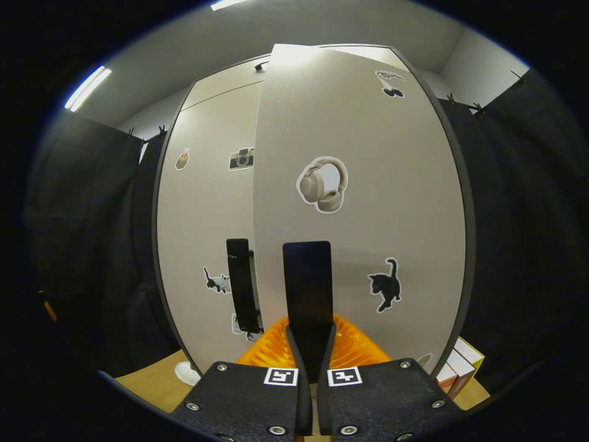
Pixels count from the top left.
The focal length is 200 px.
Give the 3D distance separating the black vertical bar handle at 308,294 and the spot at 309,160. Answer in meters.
Around 0.163 m, point to point.
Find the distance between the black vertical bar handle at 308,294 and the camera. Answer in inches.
Its depth is about 5.2 in.
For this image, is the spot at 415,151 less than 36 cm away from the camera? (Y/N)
Y
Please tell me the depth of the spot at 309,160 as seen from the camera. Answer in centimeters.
About 21.6 cm.
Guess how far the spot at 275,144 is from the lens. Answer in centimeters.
Around 22.3 cm.
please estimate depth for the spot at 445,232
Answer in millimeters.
Depth: 185 mm.
